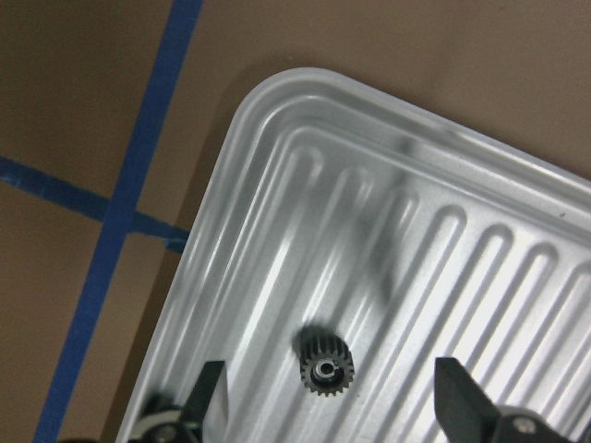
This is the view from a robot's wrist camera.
tool tip to the small black bearing gear along axis: 10 mm
